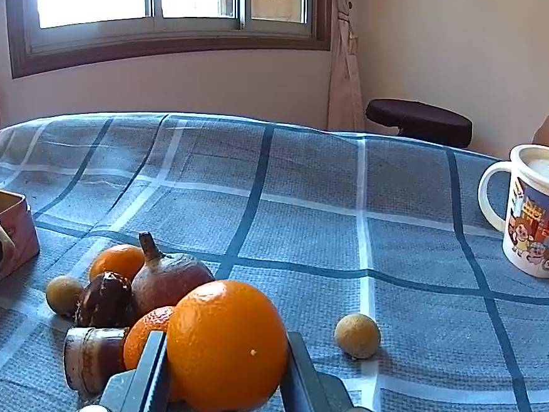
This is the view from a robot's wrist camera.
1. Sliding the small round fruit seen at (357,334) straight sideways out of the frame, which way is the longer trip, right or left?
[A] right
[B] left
[B]
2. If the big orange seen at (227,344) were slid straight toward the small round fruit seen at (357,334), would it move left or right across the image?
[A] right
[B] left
[A]
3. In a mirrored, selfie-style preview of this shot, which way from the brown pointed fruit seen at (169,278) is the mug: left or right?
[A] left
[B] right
[A]
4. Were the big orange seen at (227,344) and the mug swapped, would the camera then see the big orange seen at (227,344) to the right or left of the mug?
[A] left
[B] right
[B]
